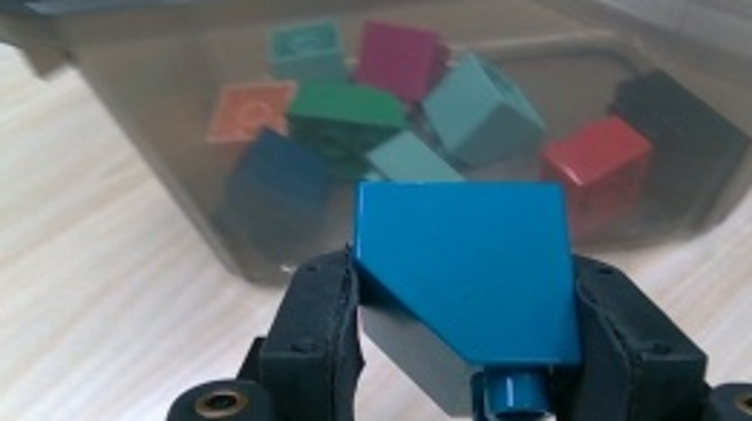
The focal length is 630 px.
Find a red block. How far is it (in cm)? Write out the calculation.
Location: (401, 50)
Edge pixels: (361, 55), (440, 70)
Apparent size = √((440 - 361)² + (70 - 55)²) = 80 px
Actual size ≈ 1.9 cm
Depth = focal length · actual size / apparent size = 630 · 1.9 / 80 = 15.0 cm
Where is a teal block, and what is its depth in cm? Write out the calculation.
Location: (488, 122)
Edge pixels: (446, 152), (518, 90)
Apparent size = √((518 - 446)² + (152 - 90)²) = 95 px
Actual size ≈ 2.6 cm
Depth = focal length · actual size / apparent size = 630 · 2.6 / 95 = 17.2 cm
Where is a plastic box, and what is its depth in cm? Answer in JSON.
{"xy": [525, 36], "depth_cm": 14.2}
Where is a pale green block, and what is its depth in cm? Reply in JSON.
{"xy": [407, 162], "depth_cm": 17.9}
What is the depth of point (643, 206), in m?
0.21
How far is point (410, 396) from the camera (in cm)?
20.4
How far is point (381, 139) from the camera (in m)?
0.17
